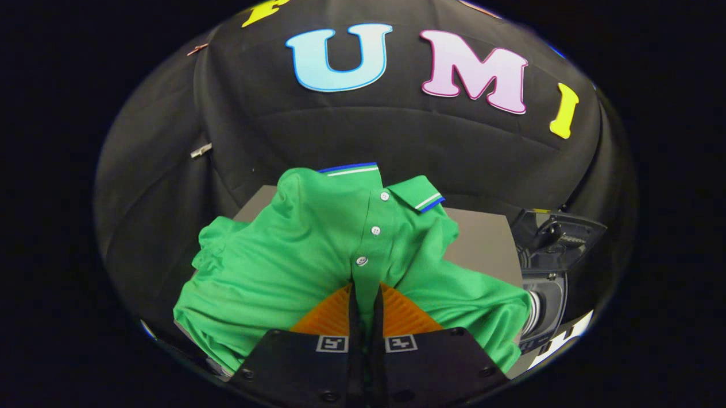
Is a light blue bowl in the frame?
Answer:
No
Range to the shirt at column 295, row 255? Measure in mm.
Answer:
I'd say 160 millimeters.
